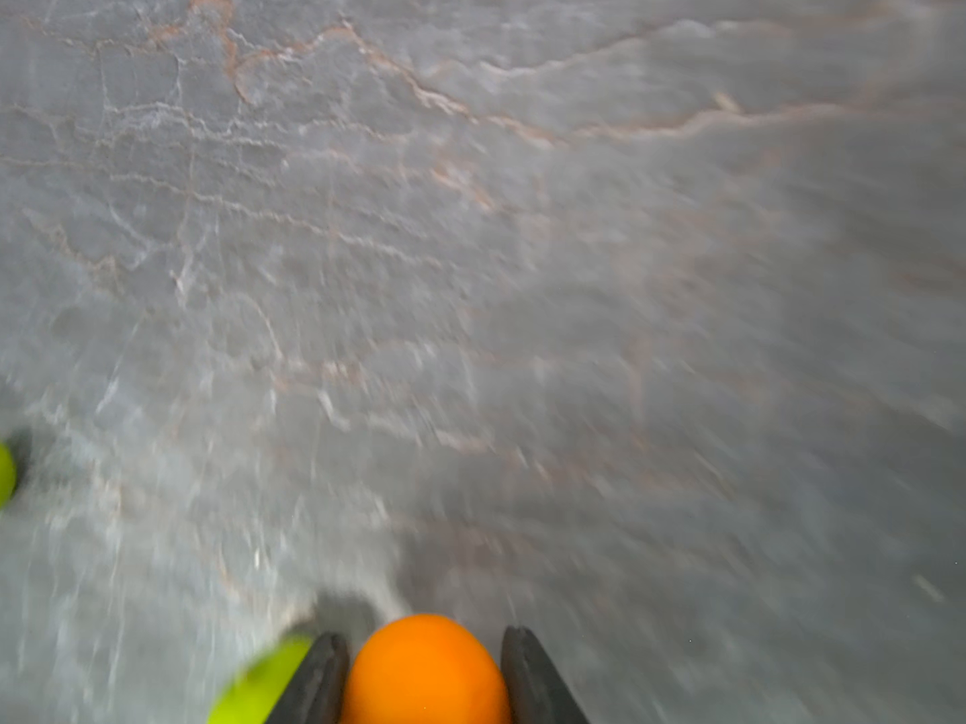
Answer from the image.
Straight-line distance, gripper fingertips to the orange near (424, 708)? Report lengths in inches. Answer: 0.9 inches
